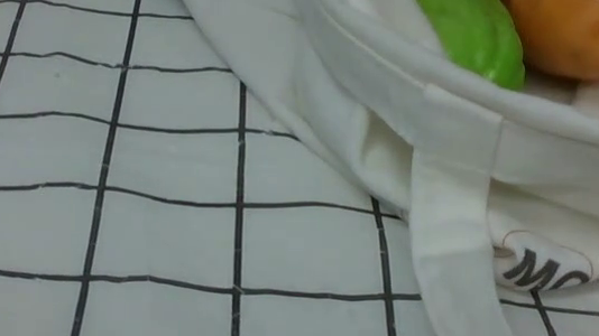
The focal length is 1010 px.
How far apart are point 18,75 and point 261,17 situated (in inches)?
3.91

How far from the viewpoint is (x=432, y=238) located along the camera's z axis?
0.31 metres

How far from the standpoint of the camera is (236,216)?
13.32 inches

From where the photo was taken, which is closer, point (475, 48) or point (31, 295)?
point (31, 295)

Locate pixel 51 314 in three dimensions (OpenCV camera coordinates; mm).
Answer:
(-74, 44, 297)

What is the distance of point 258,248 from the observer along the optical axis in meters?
0.33

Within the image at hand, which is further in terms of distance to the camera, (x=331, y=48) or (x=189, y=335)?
(x=331, y=48)

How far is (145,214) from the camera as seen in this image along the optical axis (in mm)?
334

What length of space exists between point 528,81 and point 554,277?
4.23 inches

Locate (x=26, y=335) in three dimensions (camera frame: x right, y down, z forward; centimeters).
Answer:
(-8.0, 4.9, 29.0)

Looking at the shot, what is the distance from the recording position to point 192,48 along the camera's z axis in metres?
0.41

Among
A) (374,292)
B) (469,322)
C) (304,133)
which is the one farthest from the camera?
(304,133)

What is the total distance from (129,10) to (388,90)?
15.6 centimetres

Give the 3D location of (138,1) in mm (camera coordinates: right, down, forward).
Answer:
(-69, -72, 434)

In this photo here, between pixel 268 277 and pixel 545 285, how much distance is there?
0.282 feet

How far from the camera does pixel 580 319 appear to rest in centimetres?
31.8

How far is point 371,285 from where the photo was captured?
0.32 meters

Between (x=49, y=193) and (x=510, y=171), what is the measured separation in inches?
5.93

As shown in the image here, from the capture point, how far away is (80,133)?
0.36 meters

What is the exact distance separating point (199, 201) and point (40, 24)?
123 millimetres

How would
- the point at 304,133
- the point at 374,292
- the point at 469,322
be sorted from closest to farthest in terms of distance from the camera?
the point at 469,322 → the point at 374,292 → the point at 304,133

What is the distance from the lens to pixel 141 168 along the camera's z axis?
1.155 ft

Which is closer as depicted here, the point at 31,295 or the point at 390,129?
the point at 31,295
